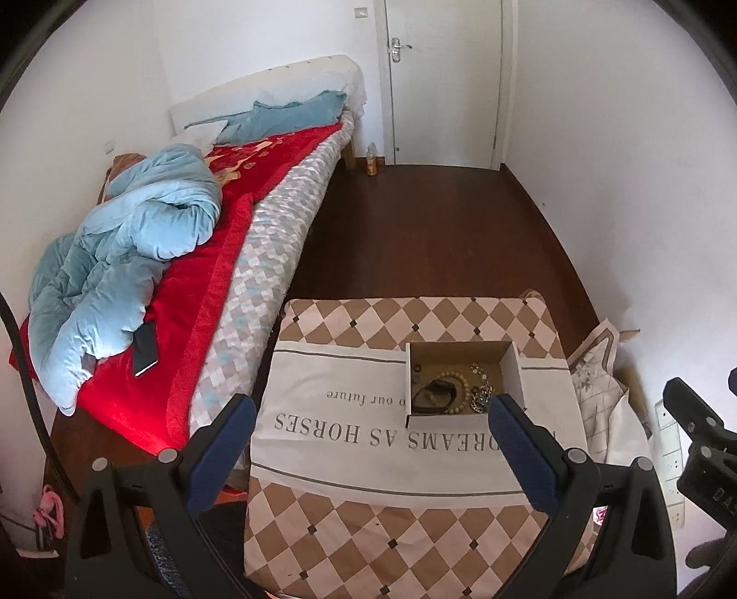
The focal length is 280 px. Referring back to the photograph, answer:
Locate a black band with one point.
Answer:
[433, 399]

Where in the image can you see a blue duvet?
(115, 258)

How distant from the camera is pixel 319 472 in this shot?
0.38 meters

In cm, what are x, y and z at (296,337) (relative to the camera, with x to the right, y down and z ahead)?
(-14.4, 5.0, 54.1)

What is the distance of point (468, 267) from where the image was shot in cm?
127.5

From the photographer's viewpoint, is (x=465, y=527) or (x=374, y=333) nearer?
(x=465, y=527)

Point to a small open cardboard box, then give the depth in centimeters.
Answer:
(513, 369), 40.6 centimeters

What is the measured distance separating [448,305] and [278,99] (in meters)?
1.95

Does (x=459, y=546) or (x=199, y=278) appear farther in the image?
(x=199, y=278)

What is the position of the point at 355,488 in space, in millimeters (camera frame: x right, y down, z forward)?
(-22, 261, 363)

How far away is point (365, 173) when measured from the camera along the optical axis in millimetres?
1957

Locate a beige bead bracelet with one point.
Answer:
[460,392]

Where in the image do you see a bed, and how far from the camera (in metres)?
(258,240), 0.712 metres

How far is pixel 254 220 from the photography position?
2.484 ft

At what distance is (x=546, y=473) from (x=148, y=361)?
0.64 m

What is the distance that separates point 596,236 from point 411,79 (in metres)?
1.55

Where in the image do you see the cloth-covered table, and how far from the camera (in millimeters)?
[368,452], 399 millimeters

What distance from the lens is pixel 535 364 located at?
0.46 meters

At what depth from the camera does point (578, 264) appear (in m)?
1.07

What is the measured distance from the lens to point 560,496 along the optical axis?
0.05 m

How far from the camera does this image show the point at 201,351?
0.48m

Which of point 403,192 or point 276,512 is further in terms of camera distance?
point 403,192

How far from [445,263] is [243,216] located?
92.1cm
